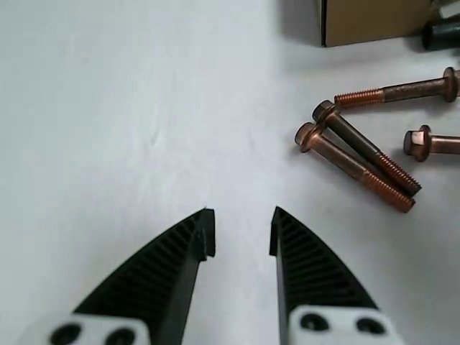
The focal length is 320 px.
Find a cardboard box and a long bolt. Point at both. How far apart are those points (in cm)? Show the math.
Cardboard box: pixel (348, 21), depth ~ 21.8 cm
Long bolt: pixel (309, 138), depth ~ 19.3 cm
Difference in the image plane ~ 8.7 cm
Depth difference = 21.8 - 19.3 = 2.5 cm
Total distance = sqrt(difference in the image plane**2 + depth difference**2) = sqrt(8.7**2 + 2.5**2) = 9.1 cm
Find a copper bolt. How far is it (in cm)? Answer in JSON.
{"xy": [444, 86], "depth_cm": 19.0}
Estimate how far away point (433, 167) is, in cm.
18.3
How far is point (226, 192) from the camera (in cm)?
20.7
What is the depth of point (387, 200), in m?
0.177
